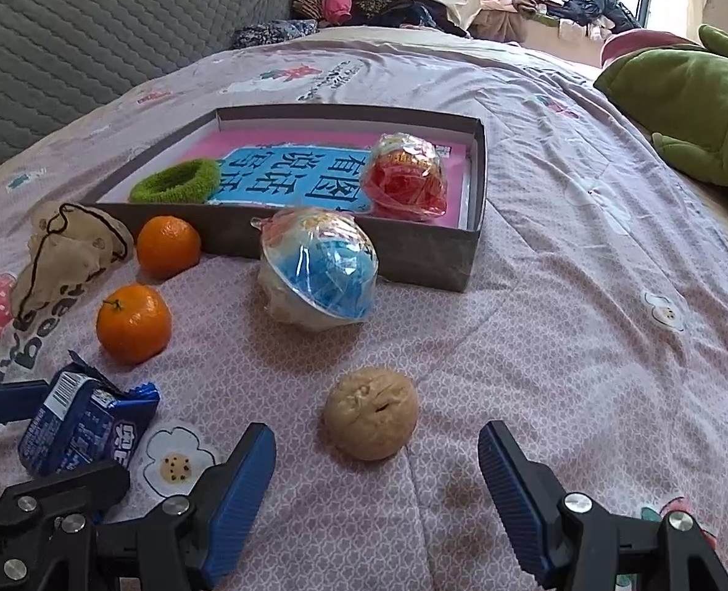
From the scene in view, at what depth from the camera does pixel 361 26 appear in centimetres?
142.3

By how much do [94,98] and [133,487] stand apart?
980 mm

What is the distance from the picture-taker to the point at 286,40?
44.78 inches

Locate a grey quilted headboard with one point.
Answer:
(44, 41)

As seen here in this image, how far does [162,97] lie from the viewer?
1.811 feet

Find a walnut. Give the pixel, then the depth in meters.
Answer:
(372,413), 0.121 meters

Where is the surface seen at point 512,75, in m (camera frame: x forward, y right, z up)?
(0.611, 0.282, 0.438)

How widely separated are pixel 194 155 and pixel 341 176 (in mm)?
179

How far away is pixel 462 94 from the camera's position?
486 millimetres

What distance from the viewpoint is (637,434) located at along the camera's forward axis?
4.84 inches

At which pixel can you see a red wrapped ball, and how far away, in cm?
(405, 179), 20.7 cm

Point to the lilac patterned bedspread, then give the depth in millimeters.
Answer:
(568, 330), 174 millimeters

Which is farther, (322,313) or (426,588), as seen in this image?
(322,313)

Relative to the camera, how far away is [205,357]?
159mm

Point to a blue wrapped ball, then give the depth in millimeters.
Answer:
[321,268], 141 millimeters

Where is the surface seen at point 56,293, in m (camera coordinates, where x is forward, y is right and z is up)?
(0.171, -0.184, 0.006)

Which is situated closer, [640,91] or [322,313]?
[322,313]

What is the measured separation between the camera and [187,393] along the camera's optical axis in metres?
0.145

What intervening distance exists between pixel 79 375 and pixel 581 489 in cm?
21.2

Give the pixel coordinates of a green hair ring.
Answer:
(174, 181)

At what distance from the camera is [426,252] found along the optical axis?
0.191 m

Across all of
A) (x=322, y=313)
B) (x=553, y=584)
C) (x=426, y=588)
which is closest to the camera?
(x=553, y=584)

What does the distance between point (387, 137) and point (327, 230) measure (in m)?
0.108
